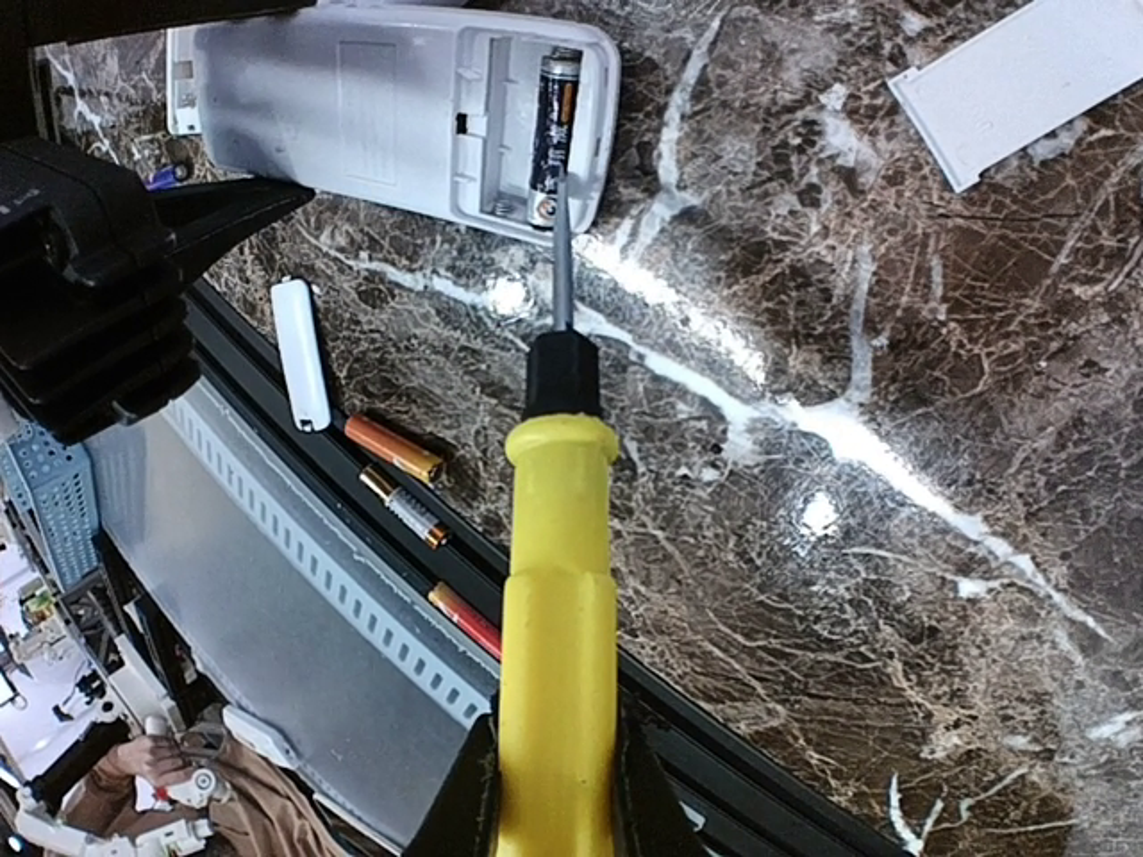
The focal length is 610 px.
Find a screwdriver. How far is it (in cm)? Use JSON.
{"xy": [561, 634], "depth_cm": 8.1}
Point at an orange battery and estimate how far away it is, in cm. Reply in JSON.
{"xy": [386, 445], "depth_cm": 21.4}
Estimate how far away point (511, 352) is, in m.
0.179
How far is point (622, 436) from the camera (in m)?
0.170
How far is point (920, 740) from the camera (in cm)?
15.4
